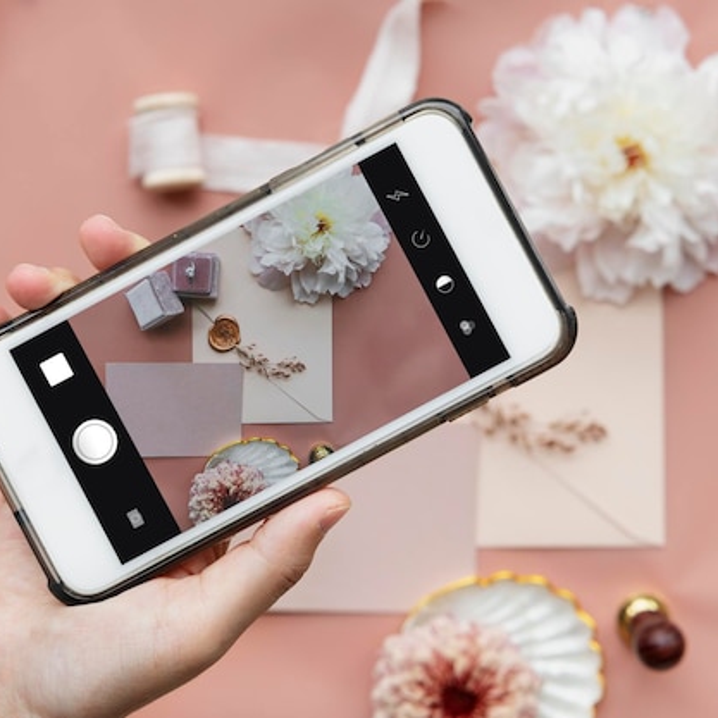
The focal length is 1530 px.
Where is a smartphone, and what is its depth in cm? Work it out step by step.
Pixel: (262, 353)
Opposite edges: (4, 488), (515, 219)
Apparent size = sqrt((515 - 4)^2 + (488 - 219)^2) = 577 px
Real size: about 14.0 cm
Depth = focal length * real size / apparent size = 1530 * 14.0 / 577 = 37.1 cm
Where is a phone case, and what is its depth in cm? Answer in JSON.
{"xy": [204, 286], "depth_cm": 37.3}
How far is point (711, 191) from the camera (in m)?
0.443
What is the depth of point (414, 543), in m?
0.462
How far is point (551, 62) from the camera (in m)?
0.451
